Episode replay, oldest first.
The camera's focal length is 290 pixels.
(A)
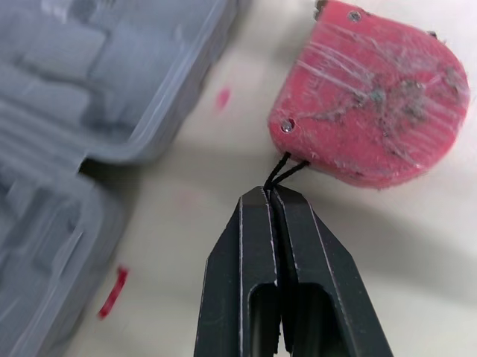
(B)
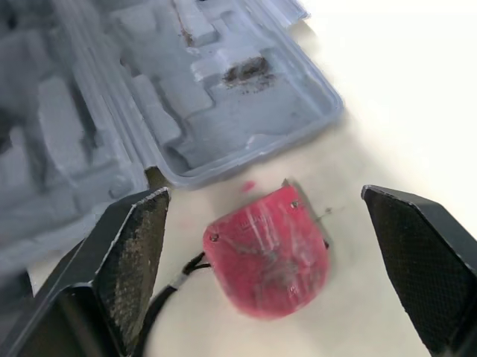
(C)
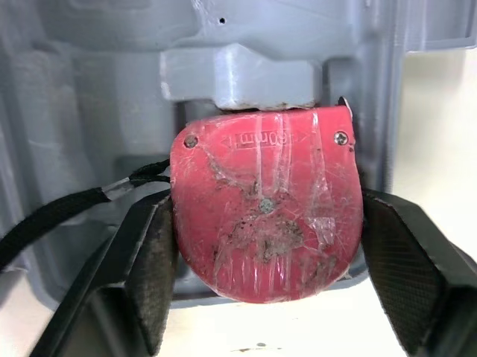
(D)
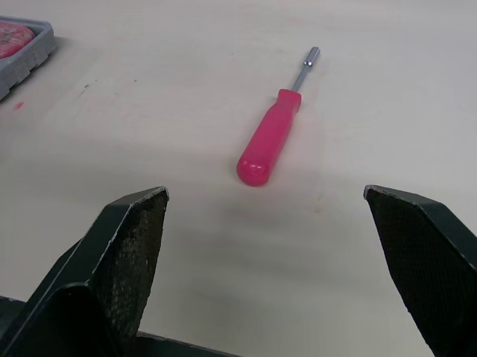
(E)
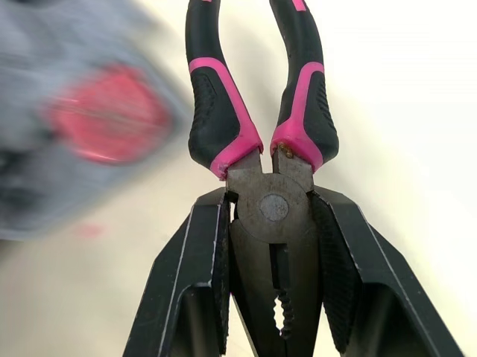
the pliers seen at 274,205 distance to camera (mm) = 82
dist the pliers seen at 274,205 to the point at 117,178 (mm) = 130
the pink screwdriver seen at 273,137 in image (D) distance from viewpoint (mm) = 195
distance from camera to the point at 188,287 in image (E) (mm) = 58
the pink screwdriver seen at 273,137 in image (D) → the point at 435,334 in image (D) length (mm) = 144
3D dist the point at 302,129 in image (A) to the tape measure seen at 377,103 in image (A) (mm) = 24
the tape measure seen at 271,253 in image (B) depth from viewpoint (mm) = 150
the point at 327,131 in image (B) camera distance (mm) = 196
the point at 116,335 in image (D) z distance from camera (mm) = 61
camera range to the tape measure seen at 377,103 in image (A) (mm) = 90
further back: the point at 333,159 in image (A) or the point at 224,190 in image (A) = point at 224,190 in image (A)
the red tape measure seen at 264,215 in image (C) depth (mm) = 83
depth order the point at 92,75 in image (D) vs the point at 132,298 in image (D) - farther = point at 92,75 in image (D)
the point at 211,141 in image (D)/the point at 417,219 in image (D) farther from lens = point at 211,141 in image (D)
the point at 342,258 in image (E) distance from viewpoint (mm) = 64
